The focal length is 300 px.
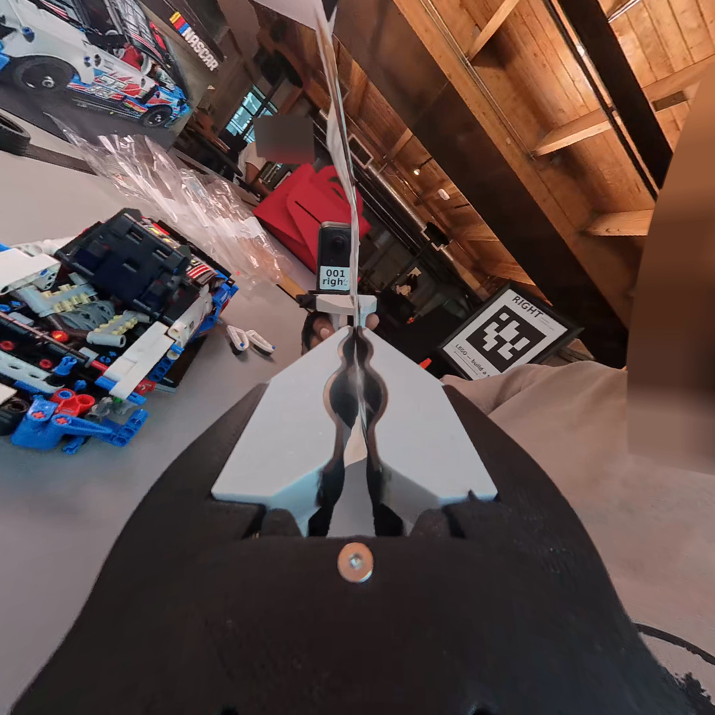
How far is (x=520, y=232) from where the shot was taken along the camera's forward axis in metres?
4.164

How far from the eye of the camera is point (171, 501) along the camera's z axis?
0.063 metres

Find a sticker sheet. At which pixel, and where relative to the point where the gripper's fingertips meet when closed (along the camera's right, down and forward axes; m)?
[340,155], offset (-0.008, -0.078, -0.016)

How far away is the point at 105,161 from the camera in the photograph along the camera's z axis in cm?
43.6

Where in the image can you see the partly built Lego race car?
(97, 321)

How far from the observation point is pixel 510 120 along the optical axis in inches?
133.68

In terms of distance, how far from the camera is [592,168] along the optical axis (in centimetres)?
335.0

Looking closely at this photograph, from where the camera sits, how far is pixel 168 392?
0.207 metres

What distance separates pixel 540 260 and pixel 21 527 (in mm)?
5200

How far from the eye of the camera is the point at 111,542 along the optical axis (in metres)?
0.136

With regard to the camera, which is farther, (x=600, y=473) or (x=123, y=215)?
(x=600, y=473)

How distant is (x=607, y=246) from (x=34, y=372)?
5260 millimetres

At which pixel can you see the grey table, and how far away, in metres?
(77, 503), 0.138 metres

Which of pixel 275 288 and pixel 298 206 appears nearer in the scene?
pixel 275 288

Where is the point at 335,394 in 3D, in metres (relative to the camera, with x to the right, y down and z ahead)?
(-0.007, 0.012, 0.099)

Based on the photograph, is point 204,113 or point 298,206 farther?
point 204,113

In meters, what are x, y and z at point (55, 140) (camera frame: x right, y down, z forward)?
(-0.417, -0.299, 0.414)

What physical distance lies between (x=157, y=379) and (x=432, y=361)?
988mm

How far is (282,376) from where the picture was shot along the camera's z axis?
10.0 cm

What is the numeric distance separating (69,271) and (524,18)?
4.197 meters
